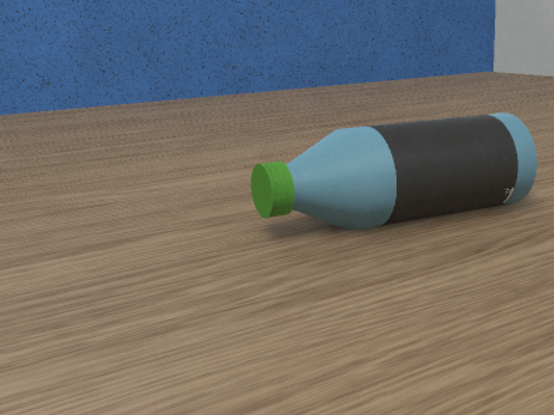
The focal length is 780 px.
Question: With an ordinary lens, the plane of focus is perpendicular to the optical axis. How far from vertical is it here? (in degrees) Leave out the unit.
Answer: 14

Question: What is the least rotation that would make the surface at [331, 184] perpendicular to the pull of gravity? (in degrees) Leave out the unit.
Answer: 82

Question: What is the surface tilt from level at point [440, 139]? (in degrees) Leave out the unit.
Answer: 43

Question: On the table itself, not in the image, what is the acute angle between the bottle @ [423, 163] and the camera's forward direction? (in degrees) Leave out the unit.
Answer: 67

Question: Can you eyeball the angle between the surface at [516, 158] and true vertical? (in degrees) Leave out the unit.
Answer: 13

